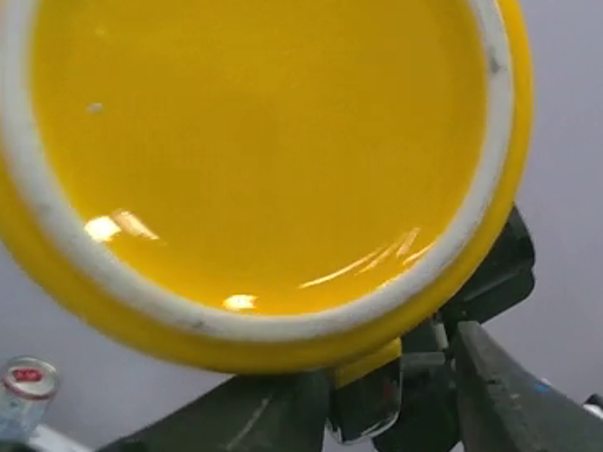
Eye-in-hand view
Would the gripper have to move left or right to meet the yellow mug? Left
